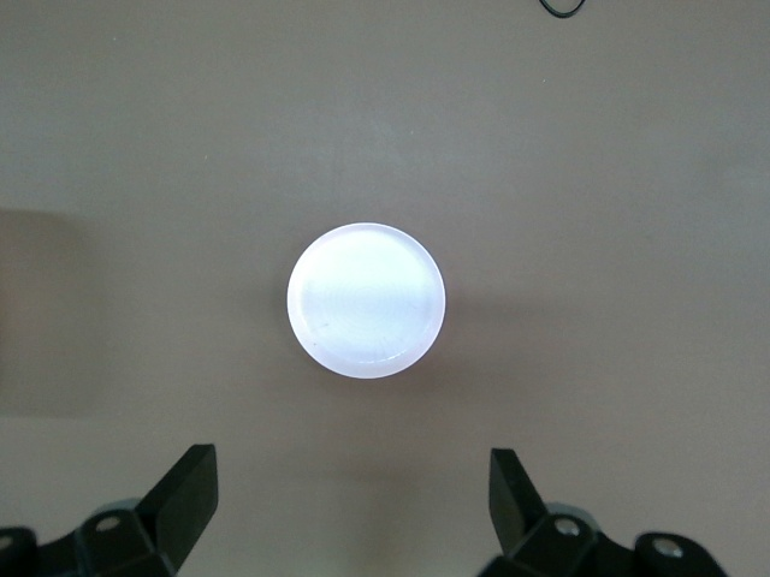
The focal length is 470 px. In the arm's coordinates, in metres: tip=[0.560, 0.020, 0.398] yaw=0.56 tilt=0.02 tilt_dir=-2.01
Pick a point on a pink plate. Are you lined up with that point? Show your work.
Pink plate: pixel (366, 301)
Going straight down, the gripper lands at: (380, 299)
Gap right in the image ≈ -0.016 m
Gap up in the image ≈ -0.002 m
Image right, in the arm's axes = (cos(yaw), sin(yaw)) = (cos(0.56), sin(0.56)) = (0.847, 0.531)
Image up, in the arm's axes = (-sin(yaw), cos(yaw)) = (-0.531, 0.847)
Move = gap right * image right + gap up * image up = -0.016 * (0.847, 0.531) + (-0.002) * (-0.531, 0.847) = (-0.012, -0.010) m
Goal = tip + move = (0.560, 0.020) + (-0.012, -0.010) = (0.548, 0.010) m
Distance to move = sqrt((-0.012)^2 + (-0.010)^2) = 0.016 m
Lined up (within 0.02 m)? 0.016 < 0.02, so yes
